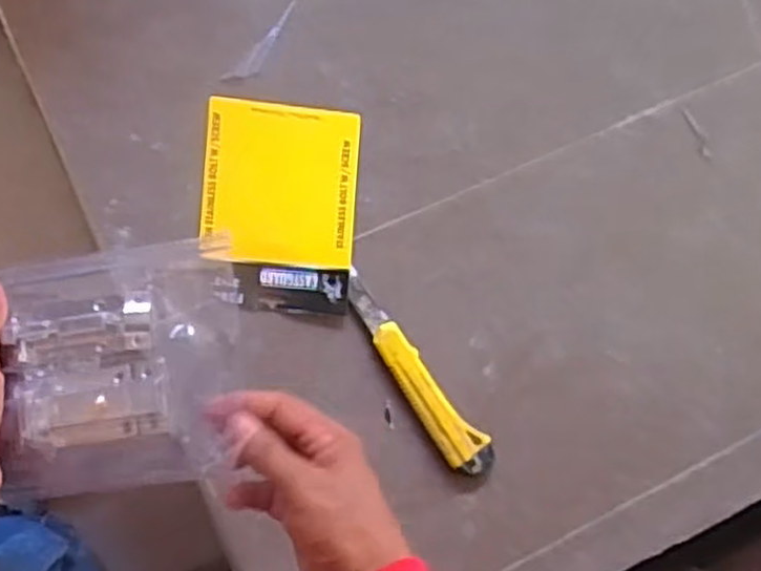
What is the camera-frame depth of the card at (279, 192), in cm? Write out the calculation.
Opposite edges: (279, 103), (279, 311)
True size across the line of sight: about 16.6 cm
Apparent size = 311 - 103 = 208 px
Focal length: about 820 px
Depth = focal length * true size / apparent size = 820 * 16.6 / 208 = 65.4 cm
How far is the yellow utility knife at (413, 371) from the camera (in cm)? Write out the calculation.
Opposite edges: (348, 299), (488, 471)
True size across the line of sight: about 18.1 cm
Apparent size = sqrt((488 - 348)^2 + (471 - 299)^2) = 222 px
Depth = focal length * true size / apparent size = 820 * 18.1 / 222 = 66.9 cm
